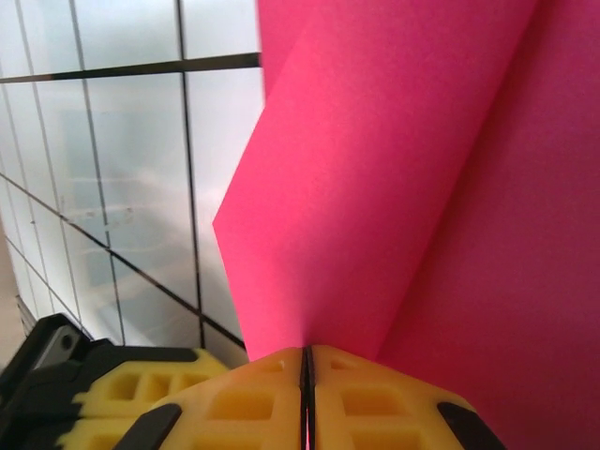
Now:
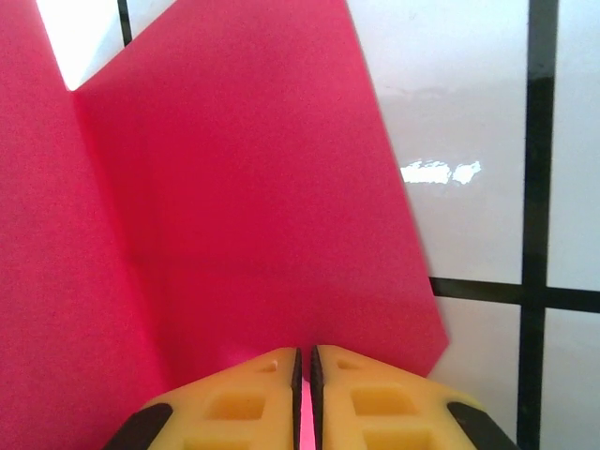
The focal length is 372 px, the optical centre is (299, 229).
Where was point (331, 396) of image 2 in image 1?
on the gripper
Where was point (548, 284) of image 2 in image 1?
out of view
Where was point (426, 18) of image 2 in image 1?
out of view
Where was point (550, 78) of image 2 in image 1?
out of view
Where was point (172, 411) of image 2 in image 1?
on the gripper
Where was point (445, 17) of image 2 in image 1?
out of view
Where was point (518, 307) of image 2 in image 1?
out of view
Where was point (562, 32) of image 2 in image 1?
out of view
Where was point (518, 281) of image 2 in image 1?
out of view
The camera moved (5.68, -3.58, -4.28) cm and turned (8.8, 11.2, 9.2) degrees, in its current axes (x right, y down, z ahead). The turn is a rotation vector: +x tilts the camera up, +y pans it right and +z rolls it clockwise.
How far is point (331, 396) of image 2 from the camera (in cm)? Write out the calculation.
In image 1: it moves with the camera, so can't triangulate
Depth by eye ~ 6.6 cm
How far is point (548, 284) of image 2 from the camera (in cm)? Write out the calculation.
In image 1: out of view, so can't triangulate
Depth by eye ~ 6.5 cm
